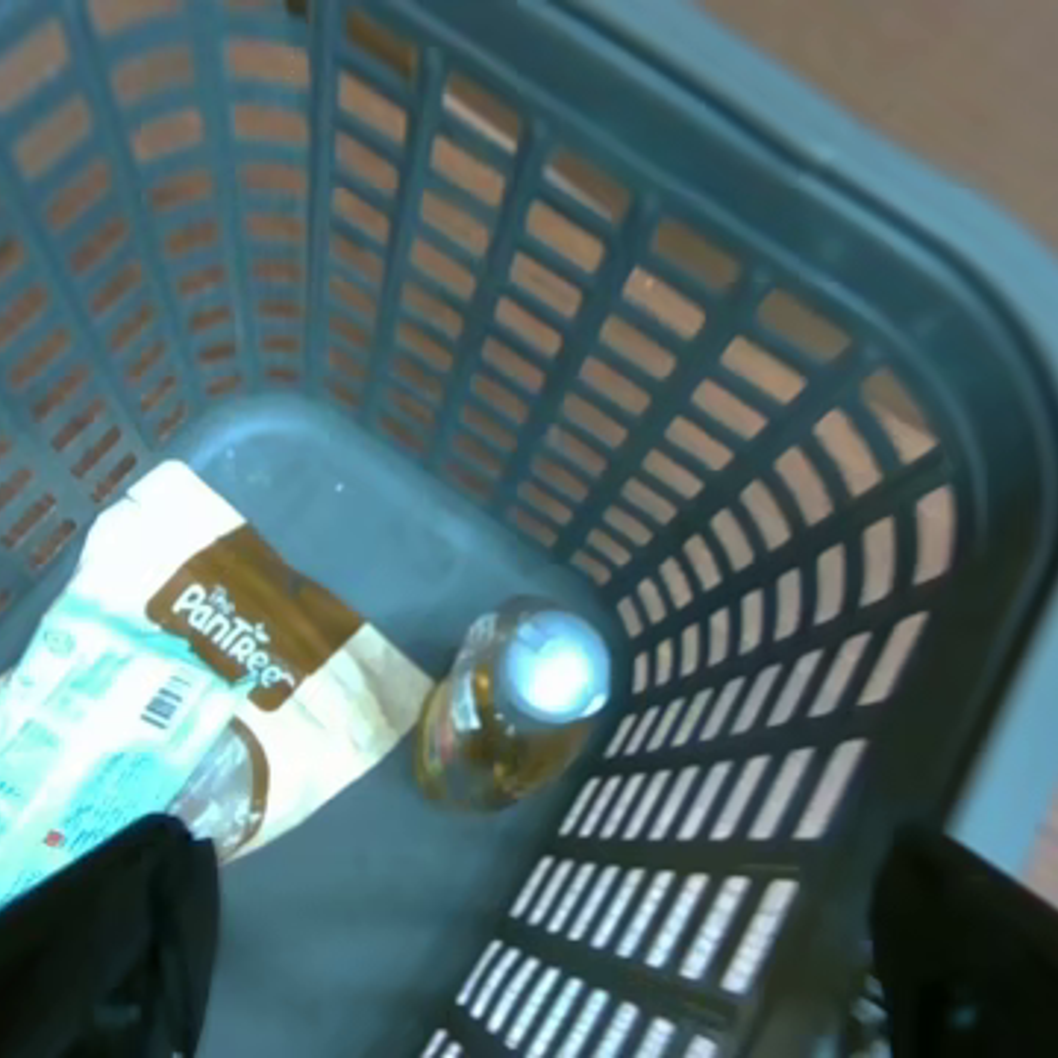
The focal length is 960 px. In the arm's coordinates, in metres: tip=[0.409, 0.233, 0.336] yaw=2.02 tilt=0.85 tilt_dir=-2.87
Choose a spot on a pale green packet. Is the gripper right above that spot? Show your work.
Pale green packet: at (83, 747)
Where the gripper would land: (356, 895)
Error right in the picture ~ -0.100 m
Error up in the picture ~ 0.046 m
Picture right, in the arm's axes = (cos(yaw), sin(yaw)) = (cos(2.02), sin(2.02)) = (-0.434, 0.901)
Picture up, in the arm's axes = (-sin(yaw), cos(yaw)) = (-0.901, -0.434)
Move = error right * picture right + error up * picture up = -0.100 * (-0.434, 0.901) + 0.046 * (-0.901, -0.434) = (0.002, -0.110) m
New position = tip + move = (0.409, 0.233) + (0.002, -0.110) = (0.411, 0.123) m
Length of the move = sqrt(0.002**2 + (-0.110)**2) = 0.110 m
Lined up (within 0.02 m)? 0.110 >= 0.02, so no
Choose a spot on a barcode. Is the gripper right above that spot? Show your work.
Barcode: at (160, 709)
Where the gripper would land: (356, 895)
Error right in the picture ~ -0.076 m
Error up in the picture ~ 0.061 m
Picture right, in the arm's axes = (cos(yaw), sin(yaw)) = (cos(2.02), sin(2.02)) = (-0.434, 0.901)
Picture up, in the arm's axes = (-sin(yaw), cos(yaw)) = (-0.901, -0.434)
Move = error right * picture right + error up * picture up = -0.076 * (-0.434, 0.901) + 0.061 * (-0.901, -0.434) = (-0.022, -0.095) m
New position = tip + move = (0.409, 0.233) + (-0.022, -0.095) = (0.387, 0.138) m
Length of the move = sqrt((-0.022)**2 + (-0.095)**2) = 0.098 m
Lined up (within 0.02 m)? 0.098 >= 0.02, so no
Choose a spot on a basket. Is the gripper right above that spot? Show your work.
Basket: at (468, 265)
Where the gripper would land: (356, 895)
Error right in the picture ~ 0.016 m
Error up in the picture ~ 0.193 m
Picture right, in the arm's axes = (cos(yaw), sin(yaw)) = (cos(2.02), sin(2.02)) = (-0.434, 0.901)
Picture up, in the arm's axes = (-sin(yaw), cos(yaw)) = (-0.901, -0.434)
Move = error right * picture right + error up * picture up = 0.016 * (-0.434, 0.901) + 0.193 * (-0.901, -0.434) = (-0.181, -0.069) m
New position = tip + move = (0.409, 0.233) + (-0.181, -0.069) = (0.228, 0.164) m
Length of the move = sqrt((-0.181)**2 + (-0.069)**2) = 0.194 m
Lined up (within 0.02 m)? 0.194 >= 0.02, so no
